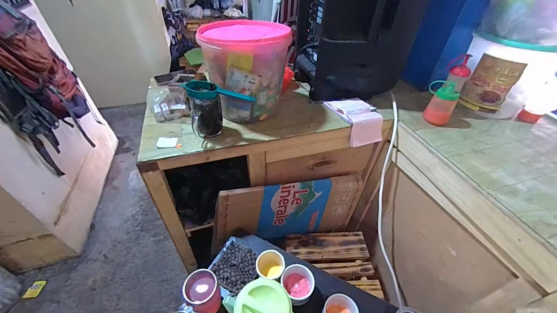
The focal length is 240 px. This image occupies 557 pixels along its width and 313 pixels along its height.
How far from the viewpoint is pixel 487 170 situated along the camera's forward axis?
2.028ft

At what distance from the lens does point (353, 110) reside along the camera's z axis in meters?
0.778

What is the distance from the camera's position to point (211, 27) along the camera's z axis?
703 mm

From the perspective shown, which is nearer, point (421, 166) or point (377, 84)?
point (421, 166)

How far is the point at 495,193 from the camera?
564 mm

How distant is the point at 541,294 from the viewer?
1.633 feet

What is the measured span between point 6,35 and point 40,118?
368mm

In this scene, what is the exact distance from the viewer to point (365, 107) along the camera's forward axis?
31.28 inches

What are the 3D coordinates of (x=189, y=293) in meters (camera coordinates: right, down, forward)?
(-0.202, 0.312, 0.545)

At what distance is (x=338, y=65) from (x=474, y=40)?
0.475 meters

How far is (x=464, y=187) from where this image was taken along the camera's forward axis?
23.84 inches

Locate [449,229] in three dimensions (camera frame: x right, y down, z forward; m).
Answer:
(0.500, 0.213, 0.697)

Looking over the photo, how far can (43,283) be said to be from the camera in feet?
4.488

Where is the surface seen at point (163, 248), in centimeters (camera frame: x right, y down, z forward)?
(-72.2, 57.4, 149.7)

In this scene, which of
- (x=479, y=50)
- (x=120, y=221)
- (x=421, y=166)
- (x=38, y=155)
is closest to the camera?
(x=421, y=166)

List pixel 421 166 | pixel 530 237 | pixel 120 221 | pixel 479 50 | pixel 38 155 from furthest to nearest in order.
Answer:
pixel 120 221
pixel 38 155
pixel 479 50
pixel 421 166
pixel 530 237

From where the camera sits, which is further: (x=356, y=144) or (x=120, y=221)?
(x=120, y=221)

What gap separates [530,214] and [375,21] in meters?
0.598

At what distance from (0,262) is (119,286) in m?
0.652

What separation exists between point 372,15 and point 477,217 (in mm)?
590

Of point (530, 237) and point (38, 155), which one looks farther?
point (38, 155)

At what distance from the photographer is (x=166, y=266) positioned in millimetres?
1413

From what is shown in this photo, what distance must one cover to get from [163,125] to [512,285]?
0.990m
